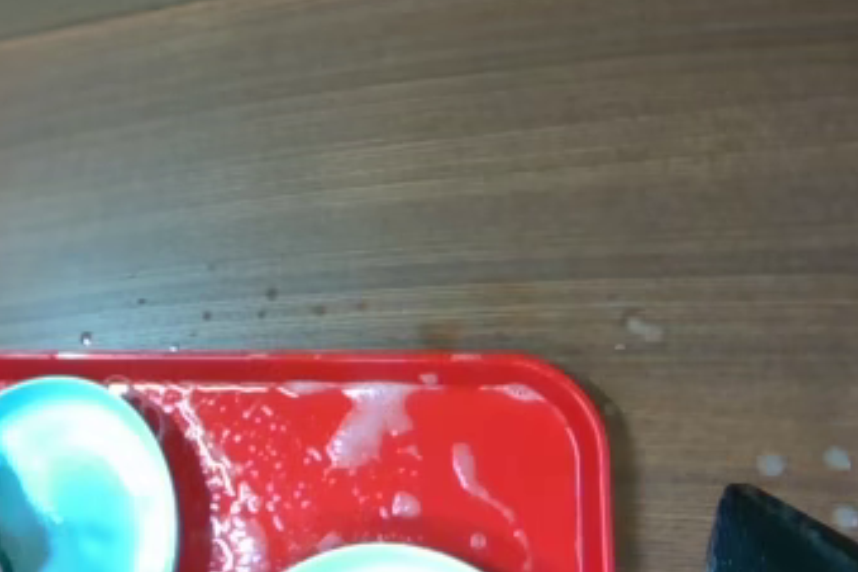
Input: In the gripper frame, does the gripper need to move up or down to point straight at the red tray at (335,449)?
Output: down
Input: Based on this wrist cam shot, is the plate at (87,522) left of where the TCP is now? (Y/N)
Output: Y
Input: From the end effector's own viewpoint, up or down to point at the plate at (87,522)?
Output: down
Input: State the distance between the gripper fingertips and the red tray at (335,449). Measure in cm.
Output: 35.0
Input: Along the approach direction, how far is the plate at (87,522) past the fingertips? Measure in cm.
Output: 27.9
